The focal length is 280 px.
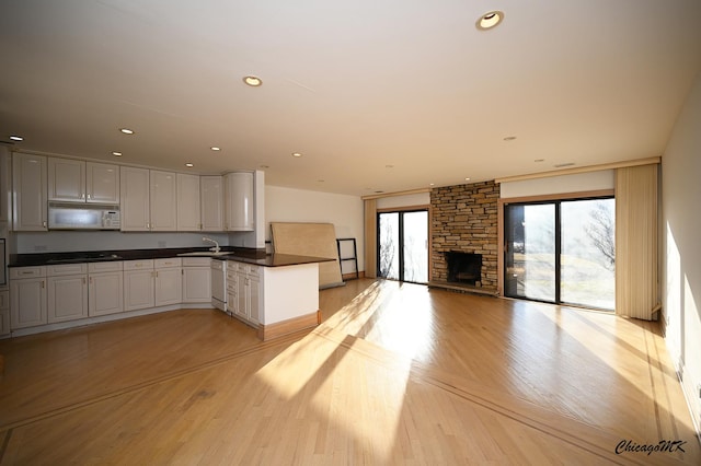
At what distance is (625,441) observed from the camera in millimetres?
1826

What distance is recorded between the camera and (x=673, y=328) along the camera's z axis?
3068mm

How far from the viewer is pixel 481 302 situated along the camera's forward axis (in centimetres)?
531

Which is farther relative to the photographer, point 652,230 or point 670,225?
point 652,230

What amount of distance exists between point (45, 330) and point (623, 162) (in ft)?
28.6

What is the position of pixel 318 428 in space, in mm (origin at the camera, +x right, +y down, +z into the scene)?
(-229, 1389, 1960)

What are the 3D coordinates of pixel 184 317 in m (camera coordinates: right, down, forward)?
(-2.65, 1.36, 4.41)

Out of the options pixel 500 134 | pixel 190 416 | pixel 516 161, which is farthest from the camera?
pixel 516 161

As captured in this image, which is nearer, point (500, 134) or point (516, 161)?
point (500, 134)

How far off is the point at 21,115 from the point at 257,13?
294 cm

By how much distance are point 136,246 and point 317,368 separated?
4247 mm

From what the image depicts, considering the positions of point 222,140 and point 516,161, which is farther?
point 516,161

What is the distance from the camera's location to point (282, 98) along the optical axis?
227 centimetres

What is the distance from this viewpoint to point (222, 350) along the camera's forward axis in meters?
3.21

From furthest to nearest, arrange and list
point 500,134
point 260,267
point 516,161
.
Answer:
point 516,161 → point 260,267 → point 500,134

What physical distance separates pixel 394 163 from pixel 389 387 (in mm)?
3171

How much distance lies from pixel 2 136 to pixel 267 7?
4041 millimetres

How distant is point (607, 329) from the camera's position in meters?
3.80

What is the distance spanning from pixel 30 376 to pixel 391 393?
3.39m

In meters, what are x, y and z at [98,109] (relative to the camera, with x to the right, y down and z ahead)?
(-2.27, -1.11, 2.48)

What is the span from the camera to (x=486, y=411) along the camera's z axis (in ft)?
6.96

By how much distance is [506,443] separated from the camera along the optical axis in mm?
1806

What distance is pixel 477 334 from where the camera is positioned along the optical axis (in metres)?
3.68
